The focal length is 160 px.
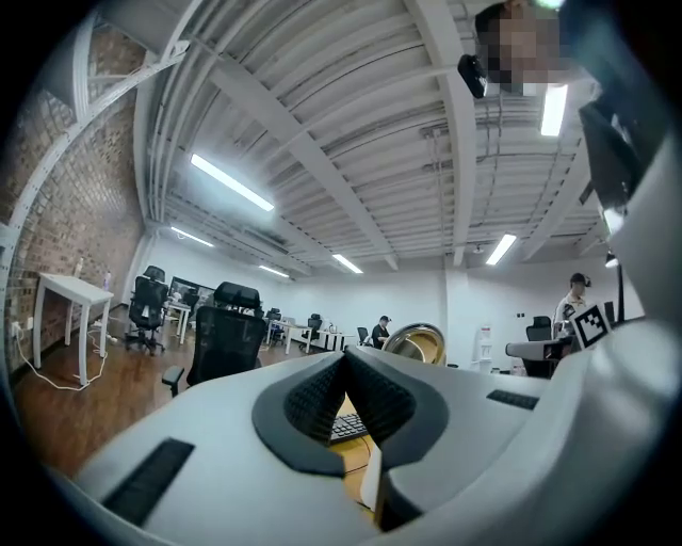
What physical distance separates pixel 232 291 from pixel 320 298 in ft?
13.18

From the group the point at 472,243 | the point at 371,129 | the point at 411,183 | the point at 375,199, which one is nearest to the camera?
the point at 371,129

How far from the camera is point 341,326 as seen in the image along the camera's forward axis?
443.4 cm

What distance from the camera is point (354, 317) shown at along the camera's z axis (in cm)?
436.3

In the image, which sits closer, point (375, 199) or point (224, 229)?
point (375, 199)

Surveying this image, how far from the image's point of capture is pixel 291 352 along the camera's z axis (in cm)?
366.9

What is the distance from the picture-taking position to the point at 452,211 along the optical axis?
89.67 inches

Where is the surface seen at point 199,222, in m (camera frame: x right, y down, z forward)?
(-3.351, -1.144, 2.957)

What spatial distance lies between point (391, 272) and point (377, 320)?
1.34 metres

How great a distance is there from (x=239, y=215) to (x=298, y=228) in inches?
51.73

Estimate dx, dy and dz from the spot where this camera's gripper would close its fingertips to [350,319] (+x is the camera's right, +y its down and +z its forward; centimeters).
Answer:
(19.7, 130.6, 429.3)

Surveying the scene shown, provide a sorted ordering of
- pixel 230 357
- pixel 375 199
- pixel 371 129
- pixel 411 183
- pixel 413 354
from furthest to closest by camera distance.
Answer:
pixel 375 199 > pixel 411 183 > pixel 371 129 > pixel 230 357 > pixel 413 354

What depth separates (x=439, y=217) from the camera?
8.075 feet

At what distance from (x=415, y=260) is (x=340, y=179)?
303.4 cm

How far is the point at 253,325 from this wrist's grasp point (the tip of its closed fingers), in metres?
1.20

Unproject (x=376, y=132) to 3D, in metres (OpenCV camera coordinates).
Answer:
(0.354, -1.445, 1.356)

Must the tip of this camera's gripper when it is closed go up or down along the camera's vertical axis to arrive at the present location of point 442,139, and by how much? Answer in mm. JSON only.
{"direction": "up", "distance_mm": 1458}

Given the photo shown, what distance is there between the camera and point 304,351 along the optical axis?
400.9 cm

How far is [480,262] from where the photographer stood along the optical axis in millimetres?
3168

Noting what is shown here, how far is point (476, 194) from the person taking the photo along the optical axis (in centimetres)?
182.2

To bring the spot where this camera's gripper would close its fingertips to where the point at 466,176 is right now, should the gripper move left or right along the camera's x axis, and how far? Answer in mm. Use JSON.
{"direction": "right", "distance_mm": 1304}

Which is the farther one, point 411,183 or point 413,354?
point 411,183

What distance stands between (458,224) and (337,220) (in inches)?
81.53

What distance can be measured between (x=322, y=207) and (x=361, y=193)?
2.441ft

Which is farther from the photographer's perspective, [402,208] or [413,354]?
[402,208]

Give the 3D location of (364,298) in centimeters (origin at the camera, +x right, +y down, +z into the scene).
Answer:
(61.8, 75.3, 441.0)

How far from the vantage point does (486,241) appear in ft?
9.17
